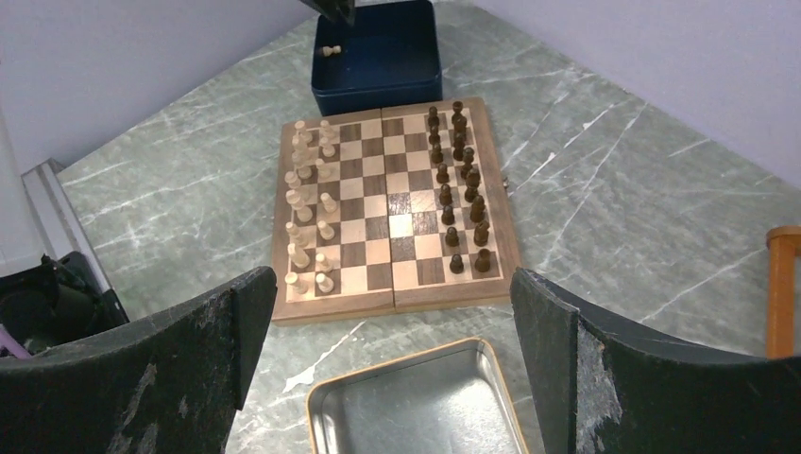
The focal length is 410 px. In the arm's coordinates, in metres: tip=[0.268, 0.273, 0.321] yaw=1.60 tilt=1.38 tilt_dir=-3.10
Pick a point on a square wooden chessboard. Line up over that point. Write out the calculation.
Square wooden chessboard: at (387, 253)
Where the gripper would land: (430, 392)
Error right in the picture ~ -0.044 m
Error up in the picture ~ 0.147 m
Picture right, in the arm's axes = (cos(yaw), sin(yaw)) = (cos(1.60), sin(1.60)) = (-0.029, 1.000)
Picture up, in the arm's axes = (-sin(yaw), cos(yaw)) = (-1.000, -0.029)
Move = error right * picture right + error up * picture up = -0.044 * (-0.029, 1.000) + 0.147 * (-1.000, -0.029) = (-0.146, -0.048) m
New position = tip + move = (0.268, 0.273) + (-0.146, -0.048) = (0.122, 0.225) m
Distance to move = sqrt((-0.146)**2 + (-0.048)**2) = 0.154 m
Lined up already (within 0.02 m)? 0.154 >= 0.02, so no
